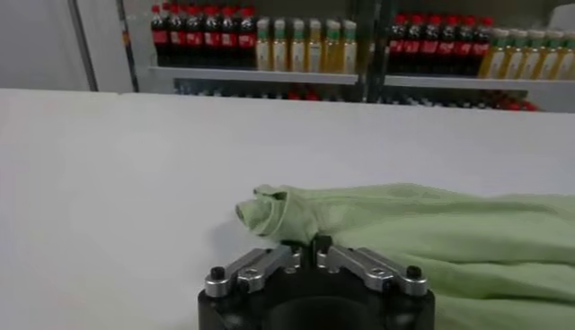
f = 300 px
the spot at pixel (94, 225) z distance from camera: 271 millimetres
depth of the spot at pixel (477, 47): 1222 millimetres
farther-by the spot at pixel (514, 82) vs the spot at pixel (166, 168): 890 millimetres
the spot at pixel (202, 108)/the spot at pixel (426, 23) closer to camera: the spot at pixel (202, 108)
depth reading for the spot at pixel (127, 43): 1118 millimetres
